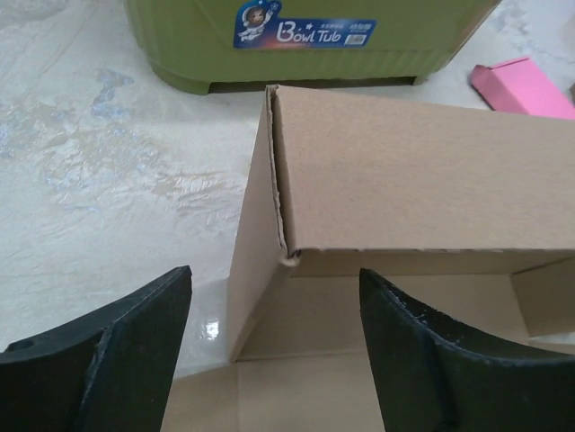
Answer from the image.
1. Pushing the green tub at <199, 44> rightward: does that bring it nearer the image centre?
Yes.
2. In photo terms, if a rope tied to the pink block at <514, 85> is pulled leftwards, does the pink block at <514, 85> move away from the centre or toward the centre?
Toward the centre.
